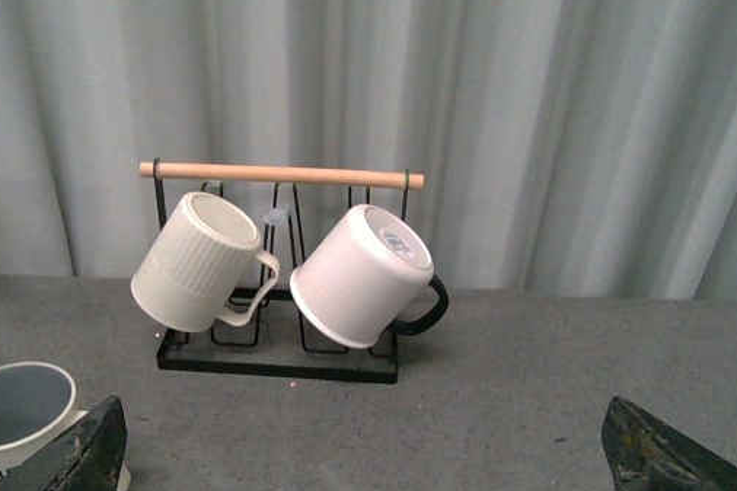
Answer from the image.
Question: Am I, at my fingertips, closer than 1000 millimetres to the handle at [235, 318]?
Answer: yes

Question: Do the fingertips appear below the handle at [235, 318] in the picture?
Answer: Yes.

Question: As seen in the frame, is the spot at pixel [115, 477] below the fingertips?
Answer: Yes.

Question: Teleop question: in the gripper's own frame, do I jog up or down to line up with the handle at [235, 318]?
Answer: It's down in the gripper's frame.

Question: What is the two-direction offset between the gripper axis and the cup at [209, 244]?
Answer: Move the gripper 85 millimetres left and 134 millimetres down.

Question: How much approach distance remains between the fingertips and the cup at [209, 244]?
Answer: Something like 334 millimetres.

